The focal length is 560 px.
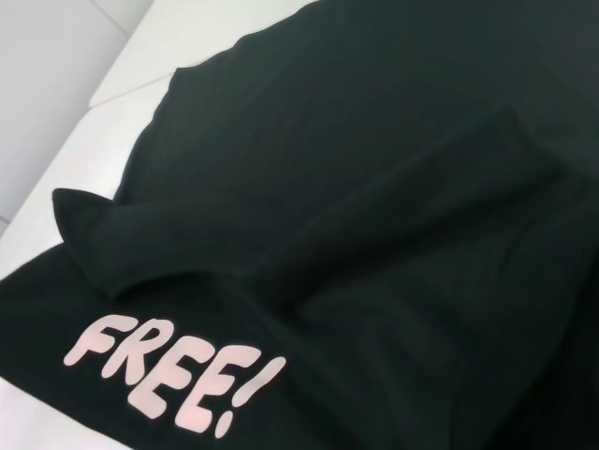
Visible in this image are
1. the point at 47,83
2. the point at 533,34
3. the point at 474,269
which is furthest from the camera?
the point at 47,83

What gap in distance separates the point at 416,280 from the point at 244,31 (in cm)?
44.7

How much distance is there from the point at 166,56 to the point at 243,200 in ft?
1.441

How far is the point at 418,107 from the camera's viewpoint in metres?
0.371

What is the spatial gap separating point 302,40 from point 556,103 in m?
0.279

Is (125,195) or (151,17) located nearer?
(125,195)

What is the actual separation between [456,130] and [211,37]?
46.1cm

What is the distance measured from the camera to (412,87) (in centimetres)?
38.7

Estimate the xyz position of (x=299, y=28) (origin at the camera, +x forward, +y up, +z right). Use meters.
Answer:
(0.543, 0.188, -0.005)

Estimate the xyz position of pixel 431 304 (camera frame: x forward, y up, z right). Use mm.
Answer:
(283, -39, 63)

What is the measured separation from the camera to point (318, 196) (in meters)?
0.384

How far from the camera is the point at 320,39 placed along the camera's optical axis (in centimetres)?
50.5

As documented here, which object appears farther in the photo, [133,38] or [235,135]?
[133,38]

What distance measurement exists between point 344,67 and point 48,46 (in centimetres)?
65.4

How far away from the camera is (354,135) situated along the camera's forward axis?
1.308ft

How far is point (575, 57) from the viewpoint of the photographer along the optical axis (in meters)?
0.315

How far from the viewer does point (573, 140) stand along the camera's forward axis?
28.8 cm

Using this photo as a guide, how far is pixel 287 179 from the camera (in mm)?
418

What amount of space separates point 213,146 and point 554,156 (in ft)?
1.025

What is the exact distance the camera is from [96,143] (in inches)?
30.22

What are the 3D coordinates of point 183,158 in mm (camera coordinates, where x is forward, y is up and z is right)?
(541, 64, -116)

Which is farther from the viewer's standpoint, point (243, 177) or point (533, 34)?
point (243, 177)

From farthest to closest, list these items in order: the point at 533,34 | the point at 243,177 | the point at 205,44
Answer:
the point at 205,44, the point at 243,177, the point at 533,34
